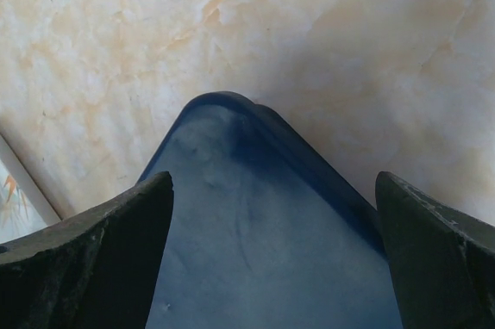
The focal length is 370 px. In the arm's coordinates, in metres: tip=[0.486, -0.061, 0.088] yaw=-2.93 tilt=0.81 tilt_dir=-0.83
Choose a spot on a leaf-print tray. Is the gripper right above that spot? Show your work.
Leaf-print tray: pixel (14, 205)
Spot straight below the gripper: (332, 145)
Error right in the image ~ -0.340 m
Error up in the image ~ -0.103 m
Image right, in the arm's axes = (cos(yaw), sin(yaw)) = (cos(-2.93), sin(-2.93)) = (-0.978, -0.210)
Image up, in the arm's axes = (-sin(yaw), cos(yaw)) = (0.210, -0.978)
Move = error right * image right + error up * image up = -0.340 * (-0.978, -0.210) + (-0.103) * (0.210, -0.978) = (0.311, 0.172) m
Target = tip + move = (0.486, -0.061) + (0.311, 0.172) = (0.797, 0.111) m
Distance to move = sqrt(0.311**2 + 0.172**2) = 0.355 m
Lined up (within 0.02 m)? 0.355 >= 0.02, so no
